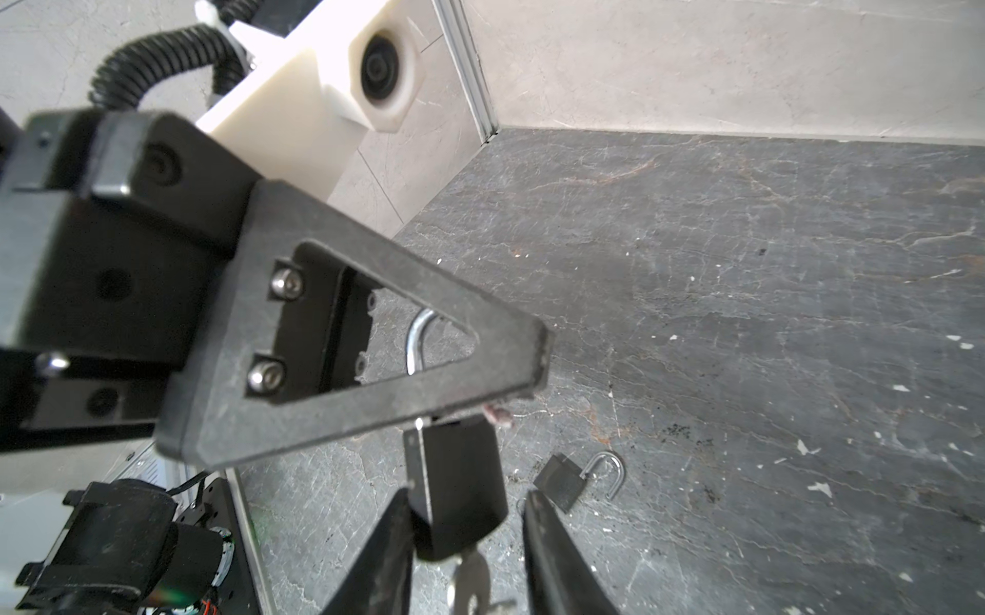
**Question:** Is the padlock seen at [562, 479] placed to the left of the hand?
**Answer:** nope

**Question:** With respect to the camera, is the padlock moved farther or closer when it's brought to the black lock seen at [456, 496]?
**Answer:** closer

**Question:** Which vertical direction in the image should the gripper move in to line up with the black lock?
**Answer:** up

